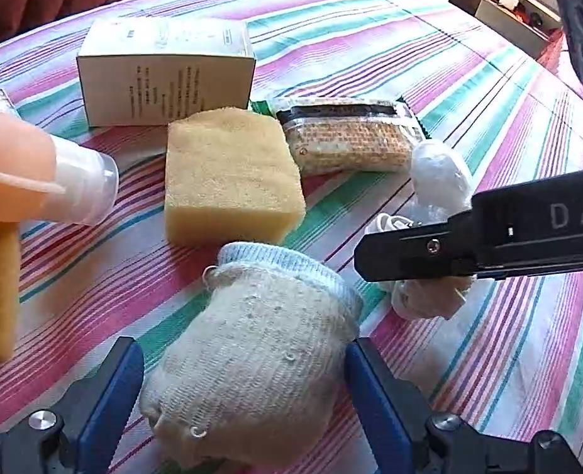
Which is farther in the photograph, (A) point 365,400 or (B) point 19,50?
(B) point 19,50

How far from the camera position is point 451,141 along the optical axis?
10.64 inches

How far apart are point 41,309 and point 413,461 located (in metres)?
0.14

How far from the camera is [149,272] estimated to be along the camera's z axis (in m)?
0.15

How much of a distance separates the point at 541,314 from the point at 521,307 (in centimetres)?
1.7

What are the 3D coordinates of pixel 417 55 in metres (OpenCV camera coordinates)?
(0.137, -0.187, 0.358)

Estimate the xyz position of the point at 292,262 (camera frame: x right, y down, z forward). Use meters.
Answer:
(0.000, 0.009, 0.128)

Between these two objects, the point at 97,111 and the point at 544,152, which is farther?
the point at 544,152

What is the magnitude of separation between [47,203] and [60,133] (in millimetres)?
98

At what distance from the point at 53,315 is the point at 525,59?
0.68 m

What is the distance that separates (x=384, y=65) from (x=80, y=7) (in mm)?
364

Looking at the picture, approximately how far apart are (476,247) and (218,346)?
7.4 cm

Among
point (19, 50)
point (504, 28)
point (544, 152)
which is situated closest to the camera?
point (19, 50)

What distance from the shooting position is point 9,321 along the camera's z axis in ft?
0.36

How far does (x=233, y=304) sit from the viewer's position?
4.48 inches

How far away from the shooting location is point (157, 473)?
108 millimetres

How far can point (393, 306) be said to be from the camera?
0.16 m

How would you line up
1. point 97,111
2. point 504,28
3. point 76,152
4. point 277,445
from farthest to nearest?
point 504,28 > point 97,111 > point 76,152 > point 277,445

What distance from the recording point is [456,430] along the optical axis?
7.3 cm

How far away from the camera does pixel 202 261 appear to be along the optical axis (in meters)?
0.17

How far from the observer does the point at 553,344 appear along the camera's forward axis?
178 millimetres

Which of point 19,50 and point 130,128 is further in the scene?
point 19,50

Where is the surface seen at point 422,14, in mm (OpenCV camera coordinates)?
(195, -311, 462)
